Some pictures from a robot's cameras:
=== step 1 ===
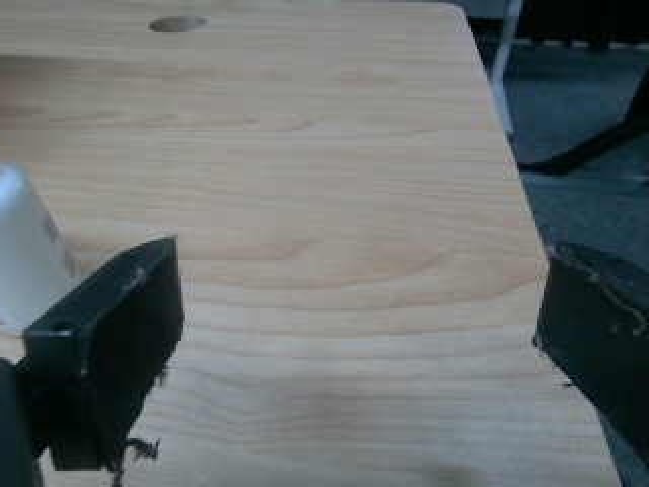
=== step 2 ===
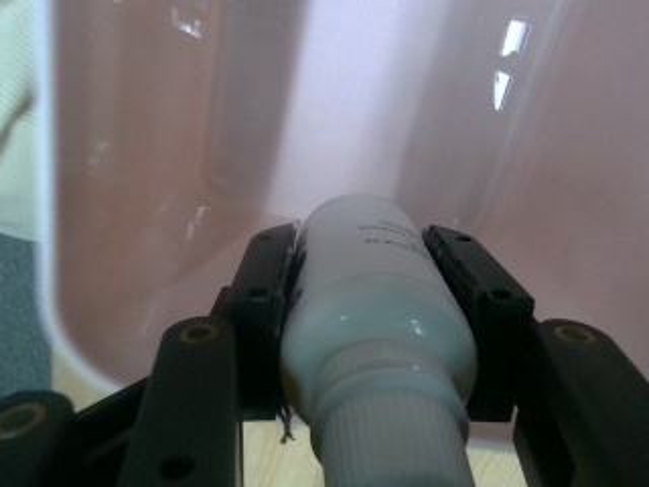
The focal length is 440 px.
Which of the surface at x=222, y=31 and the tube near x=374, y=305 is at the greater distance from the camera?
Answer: the surface at x=222, y=31
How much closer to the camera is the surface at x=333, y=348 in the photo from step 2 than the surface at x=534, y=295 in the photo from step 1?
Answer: 0.090 m
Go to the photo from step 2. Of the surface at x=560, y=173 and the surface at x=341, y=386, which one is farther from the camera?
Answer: the surface at x=560, y=173
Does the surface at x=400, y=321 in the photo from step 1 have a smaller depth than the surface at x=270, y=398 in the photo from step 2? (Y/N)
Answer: N
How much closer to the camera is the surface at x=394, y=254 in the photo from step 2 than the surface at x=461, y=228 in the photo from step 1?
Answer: 0.104 m
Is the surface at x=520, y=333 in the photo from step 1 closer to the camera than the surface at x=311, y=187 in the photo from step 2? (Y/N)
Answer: Y
